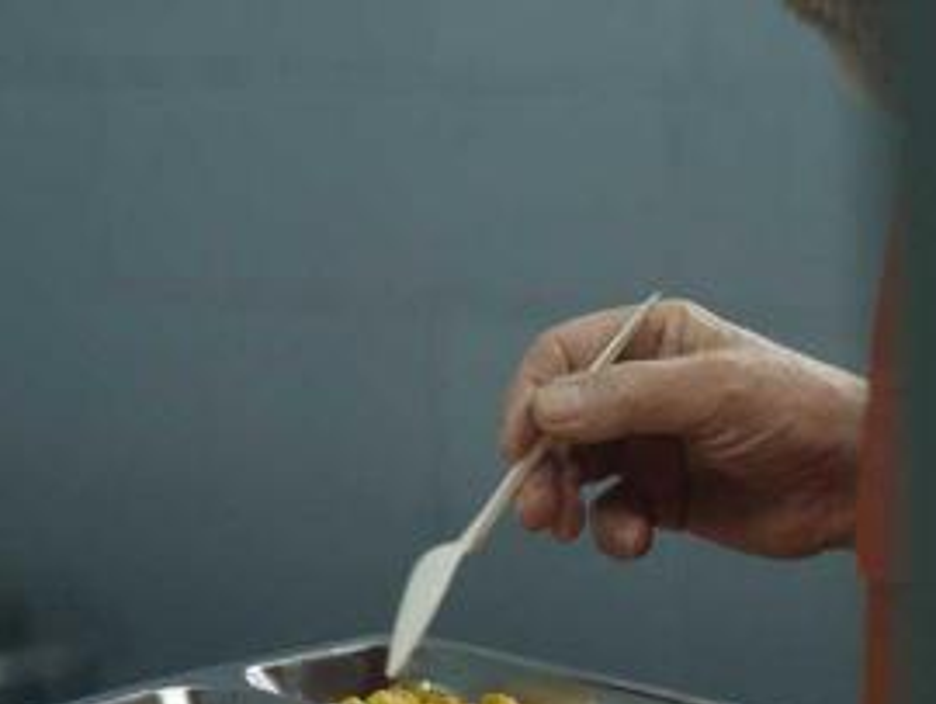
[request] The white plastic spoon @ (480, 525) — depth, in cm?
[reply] ~140.0 cm
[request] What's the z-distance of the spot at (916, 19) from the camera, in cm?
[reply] ~63.5 cm
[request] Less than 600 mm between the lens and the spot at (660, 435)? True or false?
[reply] false
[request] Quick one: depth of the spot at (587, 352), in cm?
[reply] ~142.6 cm
